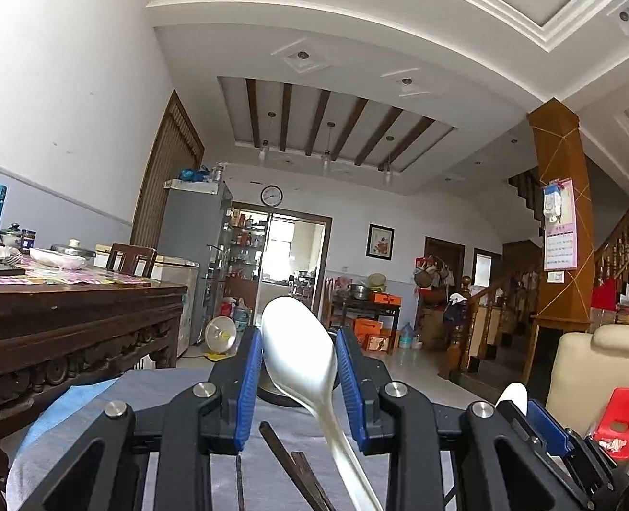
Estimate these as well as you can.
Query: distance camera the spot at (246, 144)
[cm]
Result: It's 397.6 cm away.
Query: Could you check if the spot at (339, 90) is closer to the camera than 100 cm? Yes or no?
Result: No
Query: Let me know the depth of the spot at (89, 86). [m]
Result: Roughly 1.143 m.
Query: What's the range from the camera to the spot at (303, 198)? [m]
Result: It's roughly 4.787 m from the lens.
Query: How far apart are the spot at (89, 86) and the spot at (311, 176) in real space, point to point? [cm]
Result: Somewhere around 390.4 cm.
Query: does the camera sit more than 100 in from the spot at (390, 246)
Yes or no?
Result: Yes
